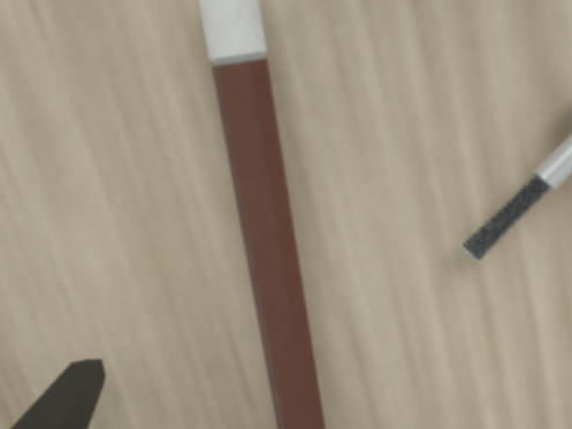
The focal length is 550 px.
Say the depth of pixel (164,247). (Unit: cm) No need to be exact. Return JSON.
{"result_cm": 9}
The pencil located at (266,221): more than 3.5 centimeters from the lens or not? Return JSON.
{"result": true}
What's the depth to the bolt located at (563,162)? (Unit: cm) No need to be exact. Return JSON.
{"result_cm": 8}
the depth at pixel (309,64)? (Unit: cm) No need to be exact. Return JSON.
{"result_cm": 8}
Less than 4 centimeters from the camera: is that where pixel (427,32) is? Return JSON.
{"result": false}
